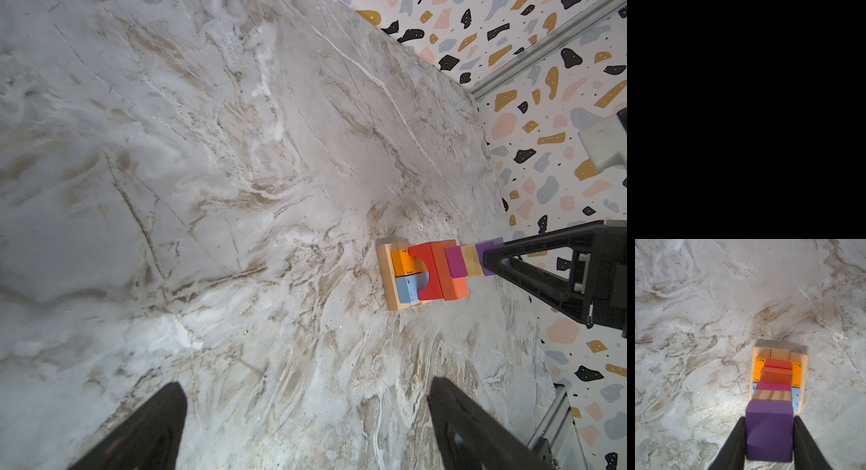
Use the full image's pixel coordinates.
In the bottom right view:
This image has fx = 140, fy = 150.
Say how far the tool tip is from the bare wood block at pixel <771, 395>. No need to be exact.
2 cm
